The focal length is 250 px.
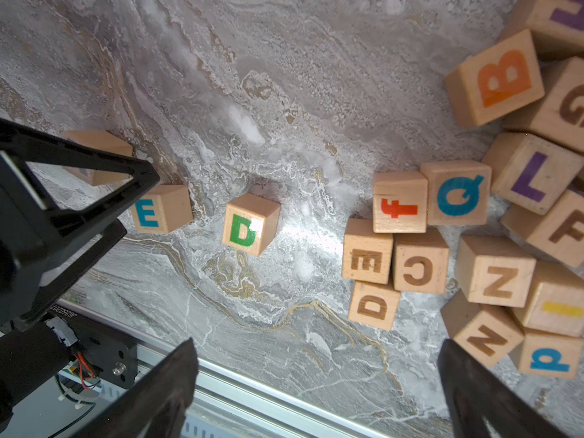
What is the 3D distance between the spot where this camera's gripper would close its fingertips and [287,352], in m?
0.156

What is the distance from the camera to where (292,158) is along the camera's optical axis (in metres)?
0.177

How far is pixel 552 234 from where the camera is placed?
116 millimetres

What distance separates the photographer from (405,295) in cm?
18.3

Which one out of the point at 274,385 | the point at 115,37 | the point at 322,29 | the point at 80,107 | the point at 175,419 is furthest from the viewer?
the point at 274,385

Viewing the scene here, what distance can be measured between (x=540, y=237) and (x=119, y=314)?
371 mm

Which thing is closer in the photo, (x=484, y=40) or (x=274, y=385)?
(x=484, y=40)

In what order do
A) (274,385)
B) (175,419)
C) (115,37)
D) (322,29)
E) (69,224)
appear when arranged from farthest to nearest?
(274,385) → (115,37) → (322,29) → (69,224) → (175,419)

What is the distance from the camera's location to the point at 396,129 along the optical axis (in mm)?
151

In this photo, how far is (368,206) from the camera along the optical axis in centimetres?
17.1

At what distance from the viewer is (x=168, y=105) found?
0.193 metres

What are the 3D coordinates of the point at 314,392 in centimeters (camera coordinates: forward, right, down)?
(24.2, 2.3, 15.8)

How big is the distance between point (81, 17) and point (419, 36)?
23.8 centimetres

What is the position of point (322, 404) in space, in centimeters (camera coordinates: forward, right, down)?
(24.3, 3.1, 17.0)

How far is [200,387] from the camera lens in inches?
11.40

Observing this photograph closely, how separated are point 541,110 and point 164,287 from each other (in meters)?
0.305

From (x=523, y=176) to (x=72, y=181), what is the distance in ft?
1.134

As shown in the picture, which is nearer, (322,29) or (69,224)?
(69,224)

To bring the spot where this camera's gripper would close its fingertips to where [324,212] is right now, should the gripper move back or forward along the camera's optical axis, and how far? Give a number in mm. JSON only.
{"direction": "forward", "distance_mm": 87}

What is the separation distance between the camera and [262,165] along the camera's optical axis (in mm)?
186

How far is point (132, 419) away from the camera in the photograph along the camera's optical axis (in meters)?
0.072

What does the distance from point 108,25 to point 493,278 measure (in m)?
0.301

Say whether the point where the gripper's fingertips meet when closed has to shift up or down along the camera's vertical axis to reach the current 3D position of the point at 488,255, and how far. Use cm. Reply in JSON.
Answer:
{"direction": "up", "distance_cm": 3.0}

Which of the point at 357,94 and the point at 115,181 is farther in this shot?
the point at 115,181

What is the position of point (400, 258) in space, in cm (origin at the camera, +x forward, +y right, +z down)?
(14.4, 6.6, 2.2)

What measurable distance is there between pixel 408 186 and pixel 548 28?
84mm

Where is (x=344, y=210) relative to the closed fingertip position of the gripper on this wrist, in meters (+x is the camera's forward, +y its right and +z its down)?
(0.082, 0.030, -0.055)
